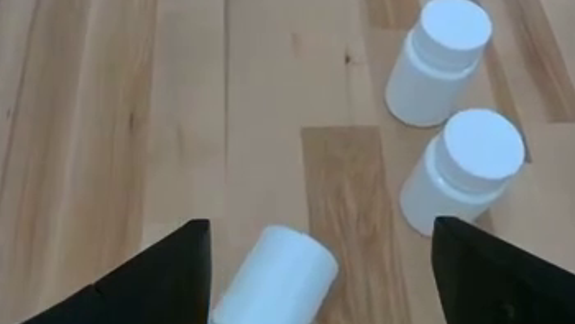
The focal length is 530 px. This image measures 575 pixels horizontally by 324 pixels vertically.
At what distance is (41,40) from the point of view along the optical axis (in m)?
0.33

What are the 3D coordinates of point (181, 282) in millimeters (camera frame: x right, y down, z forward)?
(-16, 18, 82)

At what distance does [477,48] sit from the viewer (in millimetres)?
258

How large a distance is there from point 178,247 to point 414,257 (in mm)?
210

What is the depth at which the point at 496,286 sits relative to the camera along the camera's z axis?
0.266 feet

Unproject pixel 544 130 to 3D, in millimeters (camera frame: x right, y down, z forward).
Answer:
(155, -19, 322)

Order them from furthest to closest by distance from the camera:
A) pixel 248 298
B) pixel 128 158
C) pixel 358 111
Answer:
pixel 358 111
pixel 128 158
pixel 248 298

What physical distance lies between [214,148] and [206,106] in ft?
0.10

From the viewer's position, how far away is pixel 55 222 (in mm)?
273

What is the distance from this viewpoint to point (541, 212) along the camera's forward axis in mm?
296

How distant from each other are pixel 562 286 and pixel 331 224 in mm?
211

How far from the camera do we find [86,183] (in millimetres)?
285

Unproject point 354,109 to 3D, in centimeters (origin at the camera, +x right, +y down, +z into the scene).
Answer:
(4.0, -3.2, 31.9)

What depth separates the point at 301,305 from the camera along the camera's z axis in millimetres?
227

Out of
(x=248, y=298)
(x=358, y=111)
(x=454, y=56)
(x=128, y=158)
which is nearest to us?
(x=248, y=298)

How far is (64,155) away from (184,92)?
76 mm

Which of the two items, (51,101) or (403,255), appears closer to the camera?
(403,255)

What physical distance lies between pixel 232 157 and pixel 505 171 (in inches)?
5.62

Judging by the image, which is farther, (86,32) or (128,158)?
(86,32)

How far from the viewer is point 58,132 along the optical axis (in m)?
0.30

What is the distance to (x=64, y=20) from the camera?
0.34 meters

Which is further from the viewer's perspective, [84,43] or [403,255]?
[84,43]

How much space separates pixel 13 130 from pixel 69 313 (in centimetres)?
26.6
